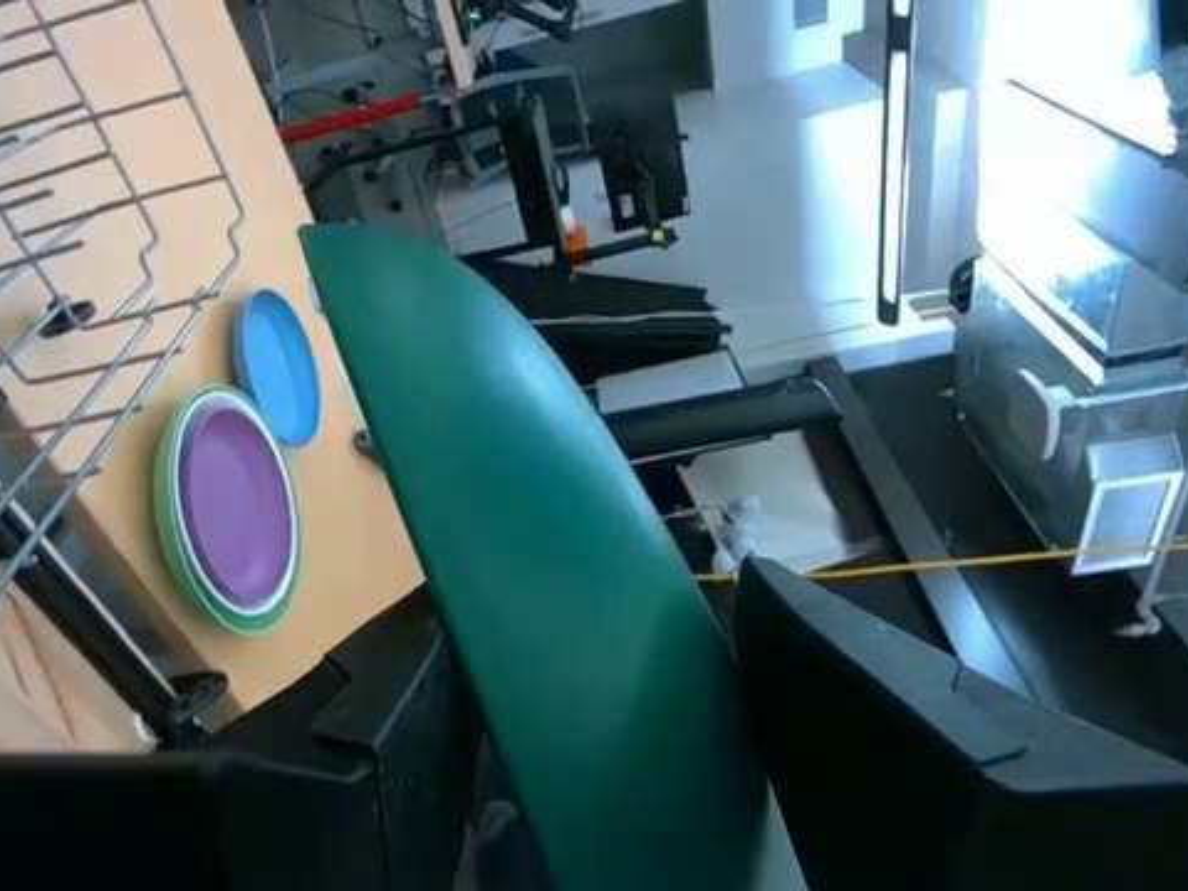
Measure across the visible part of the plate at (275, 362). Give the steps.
Real size ≈ 19.2 cm
Edges: (253, 292), (297, 446)
Size in the image = √((297 - 253)² + (446 - 292)²) = 160 px
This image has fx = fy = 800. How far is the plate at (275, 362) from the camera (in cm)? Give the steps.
Depth = focal length × real size / size in the image = 800 × 19.2 / 160 = 96.0 cm
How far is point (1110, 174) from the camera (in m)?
2.623
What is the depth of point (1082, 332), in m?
2.907
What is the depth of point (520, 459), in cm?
8.8
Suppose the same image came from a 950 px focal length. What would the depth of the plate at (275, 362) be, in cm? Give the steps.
Depth = focal length × real size / size in the image = 950 × 19.2 / 160 = 114.0 cm
